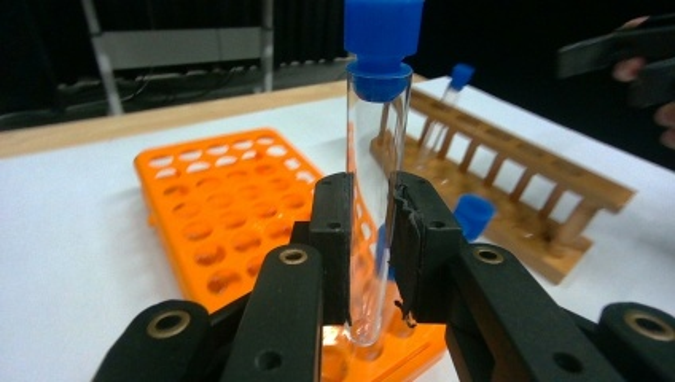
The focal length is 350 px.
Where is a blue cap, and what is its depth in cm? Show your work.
Location: (475, 210)
Edges: (456, 209), (486, 224)
Size in the image = sqrt((486 - 456)^2 + (224 - 209)^2) = 34 px
True size ≈ 1.4 cm
Depth = focal length * true size / size in the image = 350 * 1.4 / 34 = 14.4 cm
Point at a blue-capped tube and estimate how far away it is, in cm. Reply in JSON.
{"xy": [381, 19], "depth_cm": 5.6}
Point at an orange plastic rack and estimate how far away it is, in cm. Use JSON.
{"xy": [228, 183], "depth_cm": 25.7}
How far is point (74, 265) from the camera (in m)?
0.239
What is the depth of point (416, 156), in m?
0.391
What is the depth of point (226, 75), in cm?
223.5
